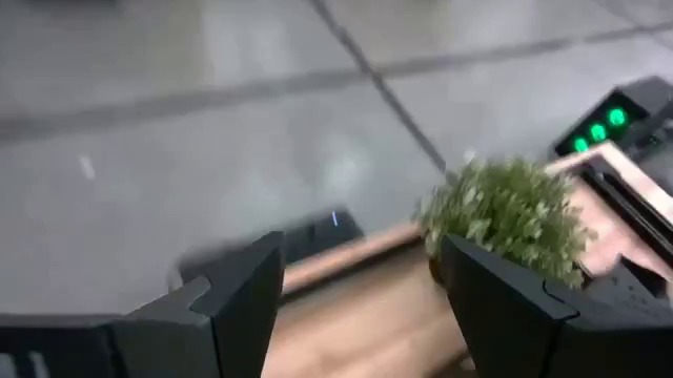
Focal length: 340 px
At what distance from the camera does the point at (x=600, y=218) appear? Answer in a sentence.

Measured from the camera, the point at (x=600, y=218) is 0.629 m away.

For this photo, is the point at (x=634, y=203) or the point at (x=178, y=345) closer to the camera? Answer in a sentence.

Comparing how far the point at (x=634, y=203) and the point at (x=178, y=345) are from the camera, the nearer is the point at (x=178, y=345).

the point at (x=96, y=237) further than 0.7 m from cam
Return a boolean.

false

What depth would a depth sensor at the camera report for the point at (x=200, y=292)? Answer in a sentence.

The distance between the lens and the point at (x=200, y=292) is 0.065 m.

